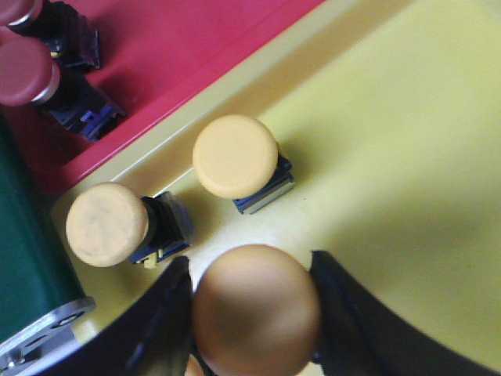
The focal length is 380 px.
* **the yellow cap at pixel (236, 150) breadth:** 1.5 in.
